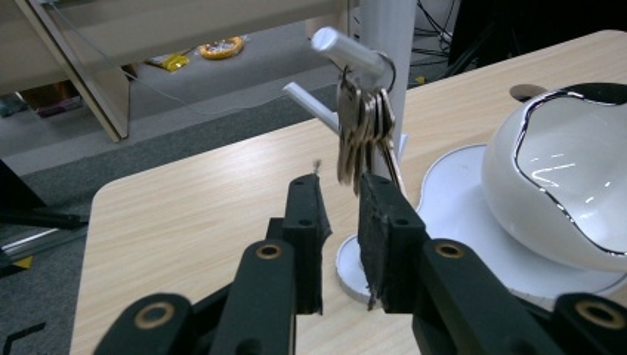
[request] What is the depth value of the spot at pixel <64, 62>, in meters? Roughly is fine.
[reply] 1.27 m
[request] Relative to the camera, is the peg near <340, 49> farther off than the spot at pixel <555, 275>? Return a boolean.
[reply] false
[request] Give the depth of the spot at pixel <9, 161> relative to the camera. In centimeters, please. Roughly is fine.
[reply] 153 cm
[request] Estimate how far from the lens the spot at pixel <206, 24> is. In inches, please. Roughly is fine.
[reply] 55 in
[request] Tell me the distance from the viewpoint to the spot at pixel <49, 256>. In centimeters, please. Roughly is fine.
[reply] 110 cm
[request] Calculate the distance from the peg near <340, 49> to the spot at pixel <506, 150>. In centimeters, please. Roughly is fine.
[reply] 19 cm
